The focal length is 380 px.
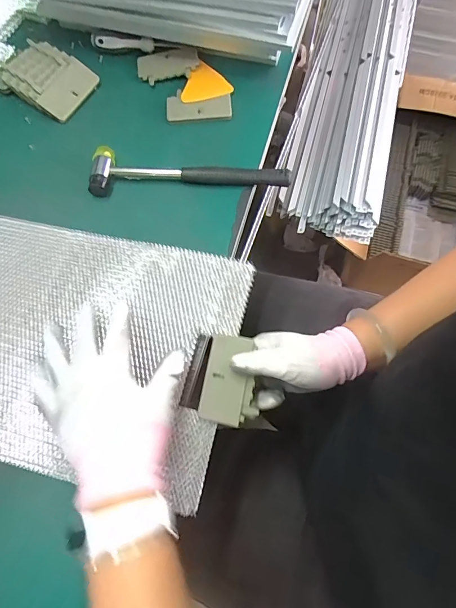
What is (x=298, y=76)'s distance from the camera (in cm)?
106.8

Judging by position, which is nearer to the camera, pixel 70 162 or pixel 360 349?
pixel 360 349

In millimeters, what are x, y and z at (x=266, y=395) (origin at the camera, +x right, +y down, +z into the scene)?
(40, 94, 396)

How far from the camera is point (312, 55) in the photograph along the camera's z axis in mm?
756

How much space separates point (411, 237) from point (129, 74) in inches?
30.37

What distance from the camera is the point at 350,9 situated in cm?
81.6

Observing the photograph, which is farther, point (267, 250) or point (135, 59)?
point (267, 250)

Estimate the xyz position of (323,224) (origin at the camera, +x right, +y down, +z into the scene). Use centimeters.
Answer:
(16.4, -13.6, 65.8)

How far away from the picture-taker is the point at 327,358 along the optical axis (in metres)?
0.378

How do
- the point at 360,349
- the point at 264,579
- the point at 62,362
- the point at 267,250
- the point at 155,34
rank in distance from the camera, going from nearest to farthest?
1. the point at 62,362
2. the point at 360,349
3. the point at 264,579
4. the point at 155,34
5. the point at 267,250

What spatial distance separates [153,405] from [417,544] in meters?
0.207

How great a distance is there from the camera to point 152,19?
479mm

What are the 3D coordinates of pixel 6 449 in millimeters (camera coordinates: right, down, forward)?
(-207, 136, 360)

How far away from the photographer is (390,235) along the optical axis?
92.5 cm

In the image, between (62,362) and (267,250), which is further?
(267,250)

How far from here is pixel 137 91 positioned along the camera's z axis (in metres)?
0.532

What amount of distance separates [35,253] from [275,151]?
79.6 centimetres

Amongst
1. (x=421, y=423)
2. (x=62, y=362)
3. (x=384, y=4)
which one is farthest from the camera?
(x=384, y=4)

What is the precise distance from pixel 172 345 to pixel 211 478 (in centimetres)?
20.8

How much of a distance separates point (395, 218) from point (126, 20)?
74.4cm

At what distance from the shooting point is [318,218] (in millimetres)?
655

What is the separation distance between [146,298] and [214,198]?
0.530ft

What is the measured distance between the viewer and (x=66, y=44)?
0.563 meters
